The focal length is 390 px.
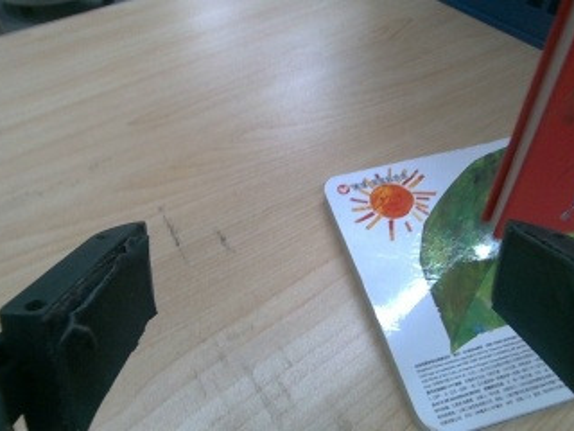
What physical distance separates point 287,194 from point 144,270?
5.44 inches

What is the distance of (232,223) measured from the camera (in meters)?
0.207

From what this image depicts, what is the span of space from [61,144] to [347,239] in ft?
0.630

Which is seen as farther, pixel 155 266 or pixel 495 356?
pixel 155 266

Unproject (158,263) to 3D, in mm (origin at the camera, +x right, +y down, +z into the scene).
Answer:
(-64, 24, 193)

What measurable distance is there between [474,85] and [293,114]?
5.27 inches

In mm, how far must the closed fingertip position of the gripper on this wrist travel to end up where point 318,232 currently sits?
89

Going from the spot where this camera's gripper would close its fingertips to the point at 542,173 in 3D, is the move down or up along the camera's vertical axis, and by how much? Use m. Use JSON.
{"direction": "up", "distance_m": 0.025}

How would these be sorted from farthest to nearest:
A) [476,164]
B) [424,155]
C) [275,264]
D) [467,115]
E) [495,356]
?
1. [467,115]
2. [424,155]
3. [476,164]
4. [275,264]
5. [495,356]

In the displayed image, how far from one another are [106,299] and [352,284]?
13.1 cm

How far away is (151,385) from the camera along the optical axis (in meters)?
0.158

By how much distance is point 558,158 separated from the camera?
0.155 metres

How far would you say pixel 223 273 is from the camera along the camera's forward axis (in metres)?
0.189

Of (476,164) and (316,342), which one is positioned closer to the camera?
(316,342)

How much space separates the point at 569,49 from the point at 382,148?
0.394 feet

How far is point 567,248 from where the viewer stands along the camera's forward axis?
0.077 metres

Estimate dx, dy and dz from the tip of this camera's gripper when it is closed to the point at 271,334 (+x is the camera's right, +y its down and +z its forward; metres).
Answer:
(-0.015, 0.045, 0.056)

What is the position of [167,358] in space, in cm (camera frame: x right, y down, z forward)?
(-5.1, 6.1, 16.4)

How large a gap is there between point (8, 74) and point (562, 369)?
1.235 ft

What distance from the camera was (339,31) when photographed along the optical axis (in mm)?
329

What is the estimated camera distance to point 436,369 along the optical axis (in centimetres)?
15.1

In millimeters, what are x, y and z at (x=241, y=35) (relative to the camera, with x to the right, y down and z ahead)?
(-39, -152, 327)

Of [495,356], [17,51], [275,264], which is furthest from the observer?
[17,51]

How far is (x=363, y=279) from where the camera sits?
0.175m

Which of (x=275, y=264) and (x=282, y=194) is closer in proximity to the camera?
(x=275, y=264)

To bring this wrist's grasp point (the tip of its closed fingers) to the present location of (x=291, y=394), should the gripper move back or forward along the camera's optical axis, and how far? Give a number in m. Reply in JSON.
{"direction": "forward", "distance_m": 0.041}

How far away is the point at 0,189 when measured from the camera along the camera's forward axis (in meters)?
0.224
